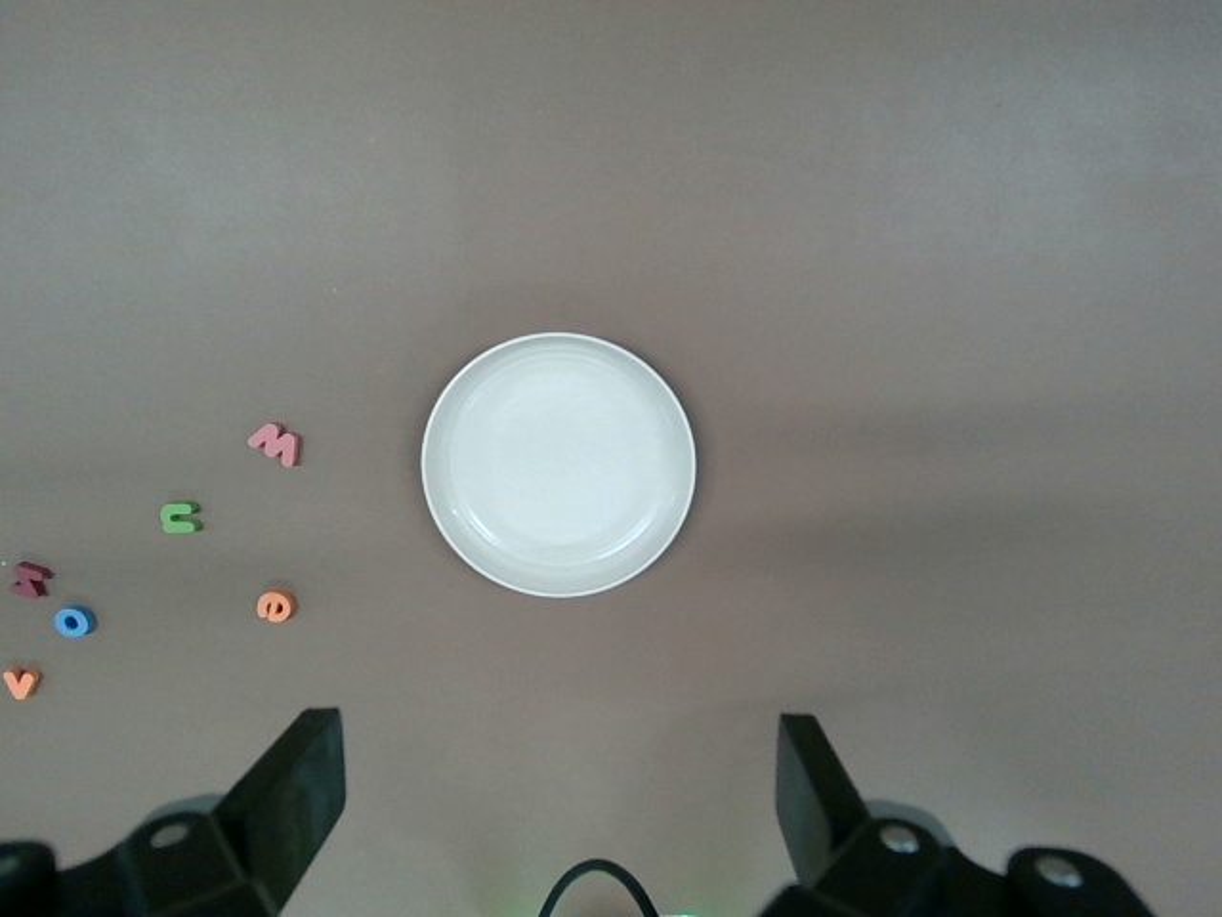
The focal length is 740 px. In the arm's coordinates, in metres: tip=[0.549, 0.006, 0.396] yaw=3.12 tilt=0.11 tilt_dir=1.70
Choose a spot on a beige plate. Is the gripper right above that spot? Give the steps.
Beige plate: pixel (558, 465)
Where the gripper would land: (586, 425)
Error right in the image ≈ -0.022 m
Error up in the image ≈ -0.030 m
Image right, in the arm's axes = (cos(yaw), sin(yaw)) = (cos(3.12), sin(3.12)) = (-1.000, 0.022)
Image up, in the arm's axes = (-sin(yaw), cos(yaw)) = (-0.022, -1.000)
Move = error right × image right + error up × image up = -0.022 × (-1.000, 0.022) + (-0.030) × (-0.022, -1.000) = (0.023, 0.030) m
Target = tip + move = (0.549, 0.006) + (0.023, 0.030) = (0.572, 0.036) m
Length of the move = √(0.023² + 0.030²) = 0.038 m
Lined up (within 0.02 m)? 0.038 ≥ 0.02, so no
